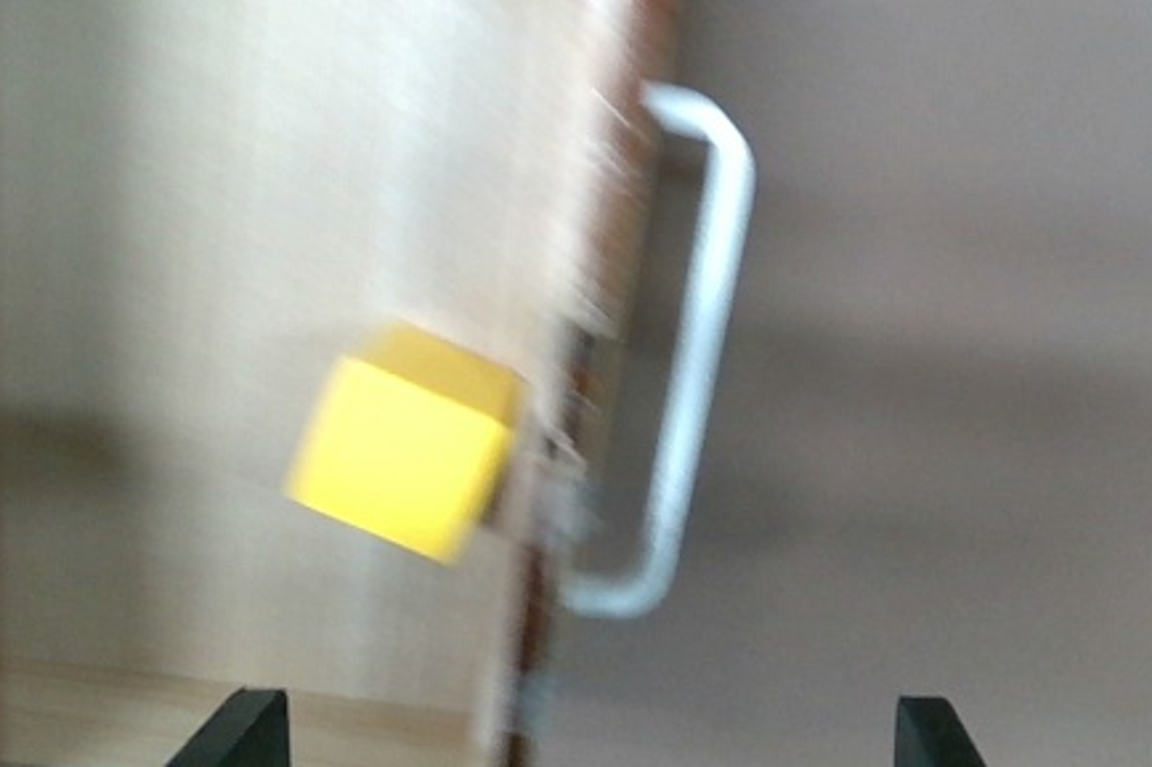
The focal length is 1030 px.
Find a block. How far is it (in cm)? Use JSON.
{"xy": [410, 441], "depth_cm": 30.2}
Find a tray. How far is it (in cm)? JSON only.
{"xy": [226, 83], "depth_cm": 31.7}
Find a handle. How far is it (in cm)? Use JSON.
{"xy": [694, 351], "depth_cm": 31.8}
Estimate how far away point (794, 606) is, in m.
0.498
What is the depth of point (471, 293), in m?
0.342
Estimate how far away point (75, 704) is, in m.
0.345
